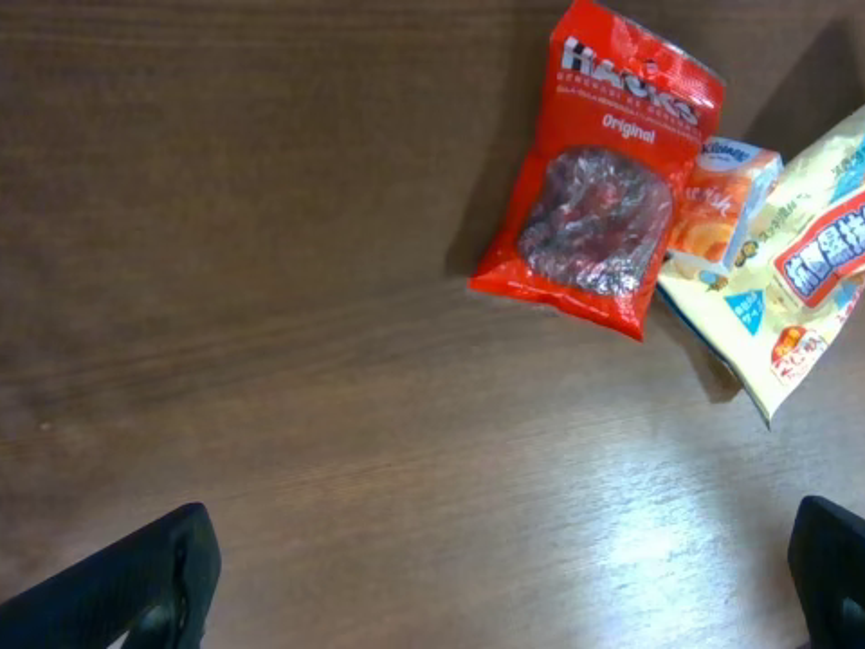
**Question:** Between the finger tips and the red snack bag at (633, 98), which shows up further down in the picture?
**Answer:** the finger tips

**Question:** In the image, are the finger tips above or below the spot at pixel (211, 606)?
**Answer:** above

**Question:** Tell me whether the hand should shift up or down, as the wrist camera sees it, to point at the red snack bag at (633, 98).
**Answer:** up

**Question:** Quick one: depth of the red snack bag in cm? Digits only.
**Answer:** 31.3

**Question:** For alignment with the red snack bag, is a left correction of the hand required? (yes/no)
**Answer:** no

